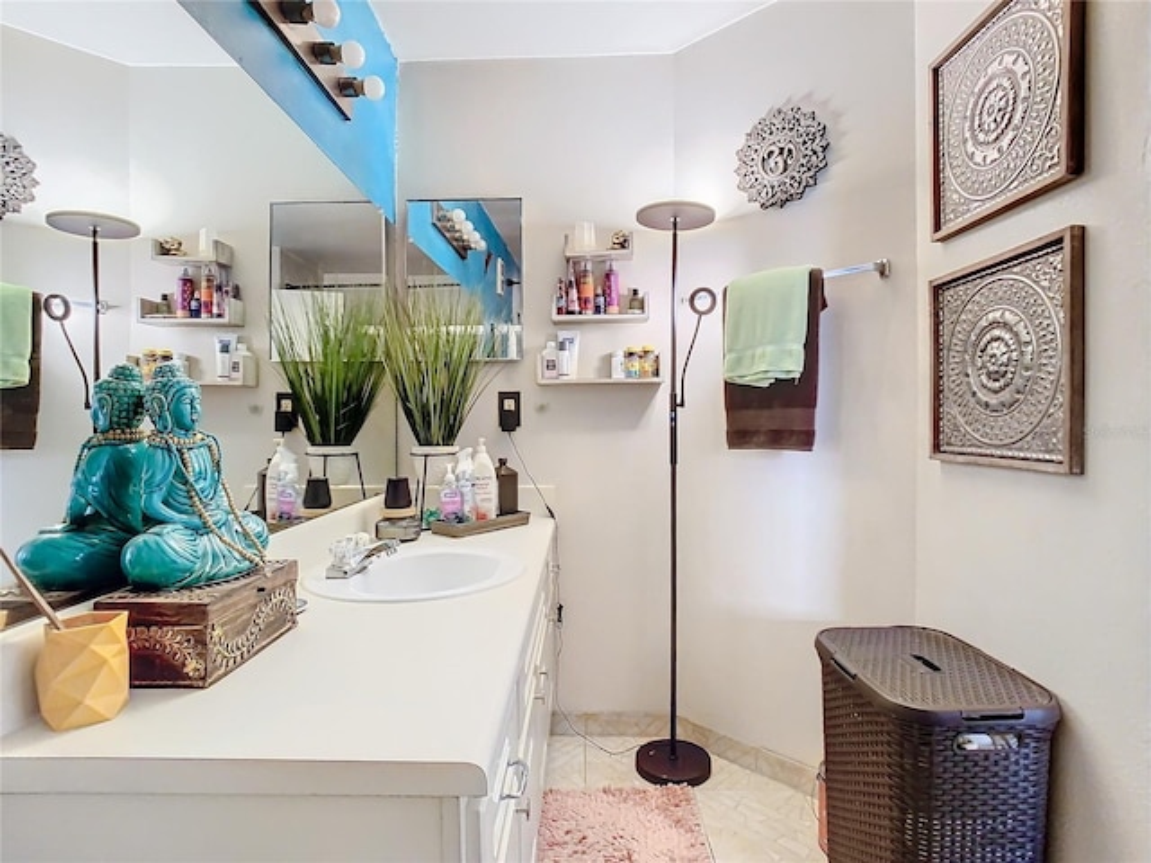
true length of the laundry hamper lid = 0.47 m.
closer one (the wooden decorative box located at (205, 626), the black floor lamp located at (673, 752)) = The wooden decorative box.
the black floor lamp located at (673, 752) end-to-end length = 1.69 m.
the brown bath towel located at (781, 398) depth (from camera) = 1.83 m.
